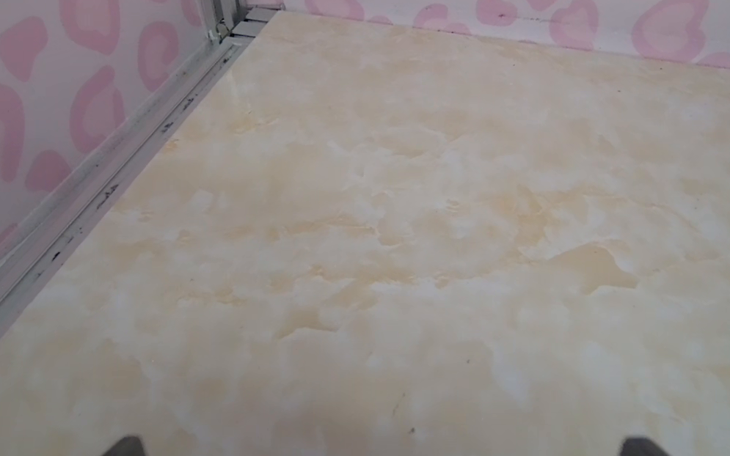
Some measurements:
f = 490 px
range offset the spot at pixel [490, 94] behind the spot at pixel [560, 435]: 6.0 inches
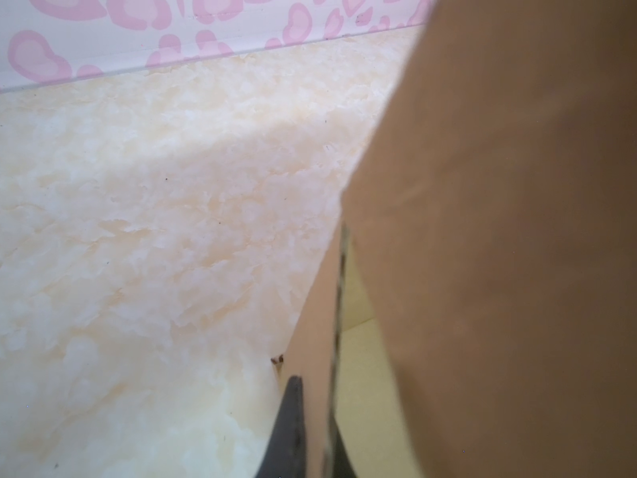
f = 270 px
range offset the spot at pixel [32, 70] behind the spot at pixel [317, 419]: 10.0 inches
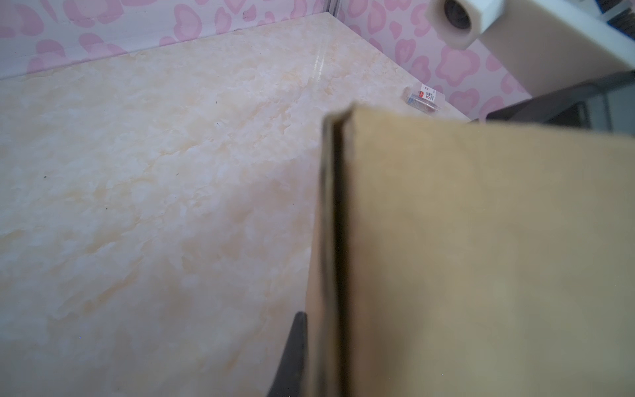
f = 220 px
range offset the spot at pixel [201, 253] behind the spot at pixel [318, 374]: 7.2 inches
